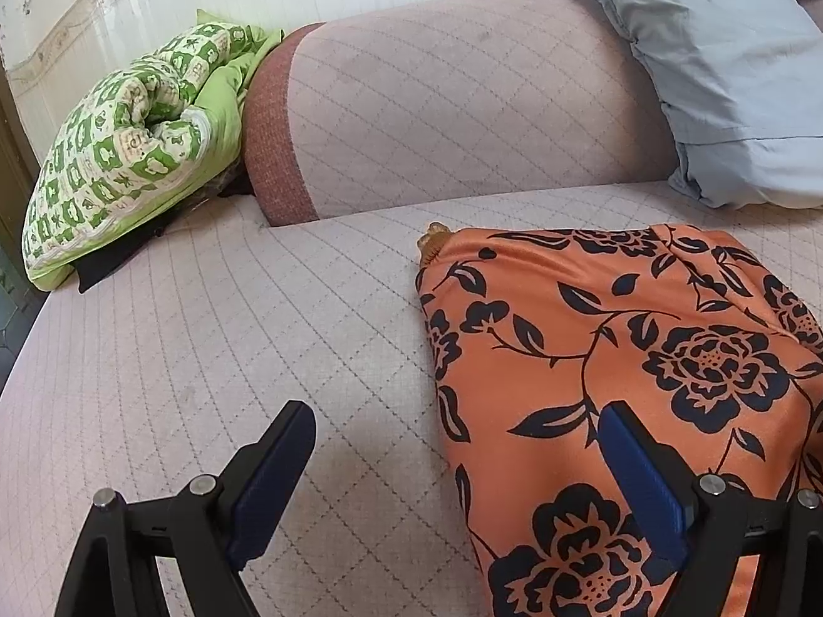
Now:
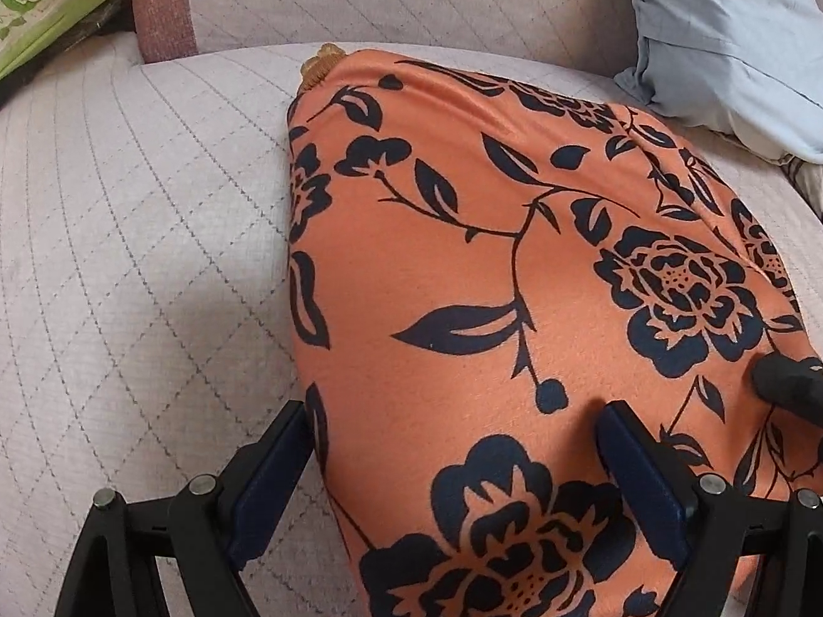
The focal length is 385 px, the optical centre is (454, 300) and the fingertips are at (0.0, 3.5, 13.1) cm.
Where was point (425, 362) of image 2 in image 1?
[528, 444]
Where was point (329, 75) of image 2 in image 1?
[441, 251]
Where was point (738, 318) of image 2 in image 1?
[763, 377]
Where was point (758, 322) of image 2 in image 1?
[783, 375]
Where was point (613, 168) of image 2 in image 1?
[659, 284]
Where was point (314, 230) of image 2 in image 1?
[452, 371]
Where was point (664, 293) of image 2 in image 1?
[699, 373]
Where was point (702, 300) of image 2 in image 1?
[732, 371]
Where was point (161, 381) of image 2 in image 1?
[341, 477]
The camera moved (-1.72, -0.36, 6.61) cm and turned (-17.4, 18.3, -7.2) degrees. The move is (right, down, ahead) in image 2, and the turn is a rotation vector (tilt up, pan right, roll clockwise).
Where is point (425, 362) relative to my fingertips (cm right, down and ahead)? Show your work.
In image 1: (528, 444)
Lens distortion: too large to triangulate
Depth by eye ≈ 9.6 cm
Right of the camera = (x - centre x) * depth / focal length = (425 - 454) * 9.6 / 385 = -0.7 cm
Down from the camera = (y - centre y) * depth / focal length = (362 - 300) * 9.6 / 385 = 1.5 cm
Offset = (right, down, depth) - fingertips = (-0.7, 1.5, 9.6) - (0.0, 3.5, 13.1) = (-0.7, -2.0, -3.5) cm
Between the fingers? no
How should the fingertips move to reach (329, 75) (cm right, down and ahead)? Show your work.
In image 1: (441, 251)
Lens distortion: too large to triangulate
Depth by eye ≈ 15.4 cm
Right of the camera ≈ -6.0 cm
Down from the camera ≈ -10.7 cm
Offset = (right, down, depth) - fingertips = (-6.0, -10.7, 15.4) - (0.0, 3.5, 13.1) = (-6.0, -14.2, 2.3) cm
Between the fingers? no
